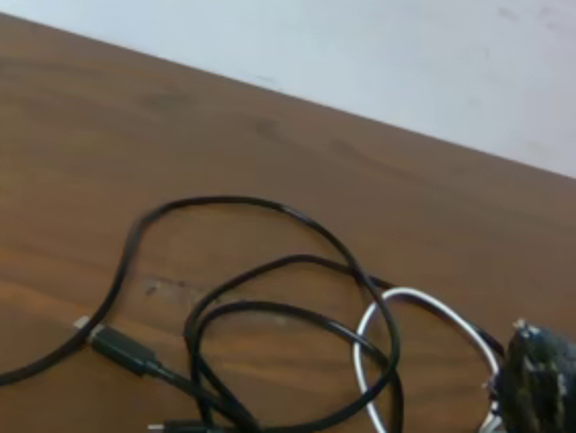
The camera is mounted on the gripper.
[request] How far away does the point at x=384, y=239 sit from the point where this was shot?
[reply] About 49.3 cm from the camera.
[request] Guess how far the point at x=419, y=401 is from the lens.
[reply] It's roughly 37.1 cm from the lens.
[request] What's the depth to the point at x=107, y=70?
[reply] I'd estimate 53.8 cm.
[request] Need depth of the point at x=374, y=72 from the camera.
[reply] It's roughly 63.3 cm from the lens.
[request] Which object has the greater depth, the point at x=380, y=323 or the point at x=138, y=7?
[reply] The point at x=138, y=7.
[request] What's the distance to the point at x=437, y=228 from the camera position?
[reply] Roughly 53.4 cm from the viewpoint.
